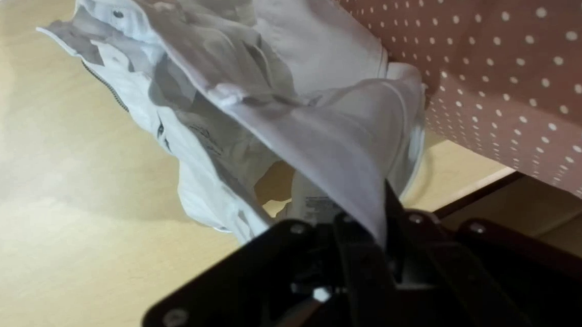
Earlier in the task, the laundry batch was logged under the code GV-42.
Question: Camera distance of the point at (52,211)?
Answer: ~459 millimeters

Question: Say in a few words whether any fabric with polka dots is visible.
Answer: Yes, polka-dot fabric is visible.

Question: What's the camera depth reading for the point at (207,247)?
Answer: ~507 millimeters

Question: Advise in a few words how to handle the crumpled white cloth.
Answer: Grip it firmly and lift slowly.

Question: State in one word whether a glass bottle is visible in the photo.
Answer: No

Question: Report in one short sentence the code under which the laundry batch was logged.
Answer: The laundry batch was logged under the code GV-42.

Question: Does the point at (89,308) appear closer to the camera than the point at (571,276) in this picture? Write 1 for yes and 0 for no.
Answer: 0

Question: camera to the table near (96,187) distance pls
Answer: ~459 millimeters

